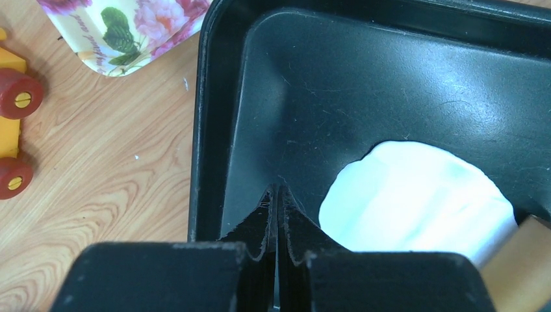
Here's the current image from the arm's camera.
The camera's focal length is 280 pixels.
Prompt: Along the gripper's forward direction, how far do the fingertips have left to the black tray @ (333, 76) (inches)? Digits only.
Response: 1.8

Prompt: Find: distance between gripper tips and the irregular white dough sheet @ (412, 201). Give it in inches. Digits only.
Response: 3.2

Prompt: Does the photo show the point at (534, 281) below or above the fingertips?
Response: below

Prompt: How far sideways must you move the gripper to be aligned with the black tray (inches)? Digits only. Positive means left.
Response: -1.1

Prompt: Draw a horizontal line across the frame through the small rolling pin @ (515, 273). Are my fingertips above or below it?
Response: above

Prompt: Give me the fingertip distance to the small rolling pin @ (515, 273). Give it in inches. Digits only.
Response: 5.8

